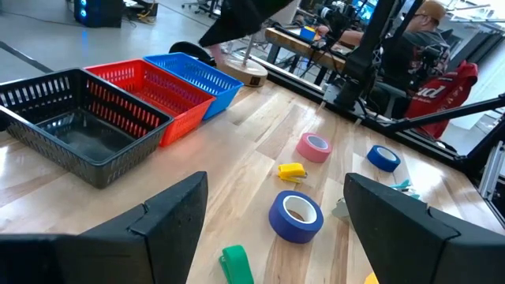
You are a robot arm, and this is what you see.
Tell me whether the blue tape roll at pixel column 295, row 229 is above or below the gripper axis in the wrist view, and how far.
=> Down by 13.2cm
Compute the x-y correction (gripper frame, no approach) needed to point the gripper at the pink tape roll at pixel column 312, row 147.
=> Right by 9.3cm and down by 10.5cm
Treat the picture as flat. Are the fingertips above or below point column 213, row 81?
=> Below
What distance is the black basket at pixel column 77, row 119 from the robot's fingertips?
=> 34.1cm
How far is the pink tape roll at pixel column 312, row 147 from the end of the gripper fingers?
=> 35.9cm
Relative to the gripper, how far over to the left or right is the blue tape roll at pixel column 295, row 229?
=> Right by 3.5cm
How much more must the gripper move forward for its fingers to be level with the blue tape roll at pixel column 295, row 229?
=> 13.9cm
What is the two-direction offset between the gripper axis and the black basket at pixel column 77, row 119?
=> Left by 24.7cm and down by 2.9cm
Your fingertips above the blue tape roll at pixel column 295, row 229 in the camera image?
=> Yes
